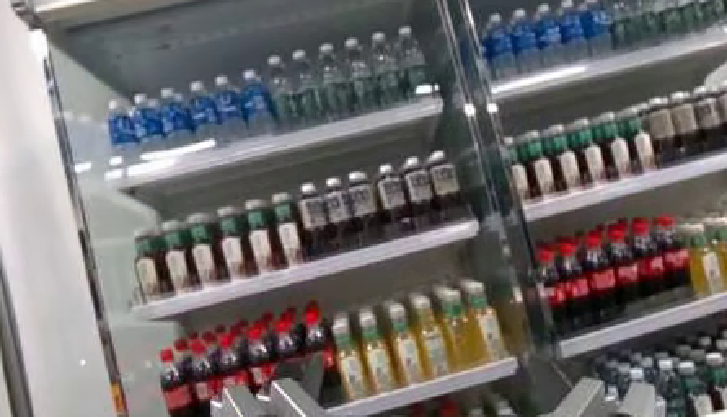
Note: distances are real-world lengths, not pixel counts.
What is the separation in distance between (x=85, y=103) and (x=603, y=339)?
4.660 ft

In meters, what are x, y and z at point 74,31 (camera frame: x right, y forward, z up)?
(-0.712, 1.385, 0.434)

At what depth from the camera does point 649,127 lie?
1441 mm

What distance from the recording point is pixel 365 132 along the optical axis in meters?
1.440

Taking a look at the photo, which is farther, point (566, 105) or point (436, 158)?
point (566, 105)

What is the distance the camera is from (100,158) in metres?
1.374

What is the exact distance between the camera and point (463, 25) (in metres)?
1.344

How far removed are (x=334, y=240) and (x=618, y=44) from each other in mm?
970

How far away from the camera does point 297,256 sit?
1.366m

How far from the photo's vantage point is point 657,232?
55.23 inches

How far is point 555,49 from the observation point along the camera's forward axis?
4.886ft

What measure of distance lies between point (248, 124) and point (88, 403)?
3.934 feet

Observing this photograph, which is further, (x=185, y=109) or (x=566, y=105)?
(x=566, y=105)

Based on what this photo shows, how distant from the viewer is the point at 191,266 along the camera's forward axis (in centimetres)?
136.6

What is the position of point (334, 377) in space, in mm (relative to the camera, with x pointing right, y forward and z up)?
(-70, 1332, -423)

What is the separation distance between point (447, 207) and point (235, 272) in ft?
1.864

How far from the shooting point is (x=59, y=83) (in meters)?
1.334

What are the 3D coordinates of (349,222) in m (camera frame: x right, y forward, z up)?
(-0.033, 1.386, -0.037)

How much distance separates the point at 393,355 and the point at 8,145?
1.572 metres

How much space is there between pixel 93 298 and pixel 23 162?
101.0cm

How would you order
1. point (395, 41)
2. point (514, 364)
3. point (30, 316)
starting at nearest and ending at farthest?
point (514, 364)
point (395, 41)
point (30, 316)

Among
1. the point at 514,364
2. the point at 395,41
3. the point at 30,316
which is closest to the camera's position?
the point at 514,364

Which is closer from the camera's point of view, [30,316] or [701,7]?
[701,7]
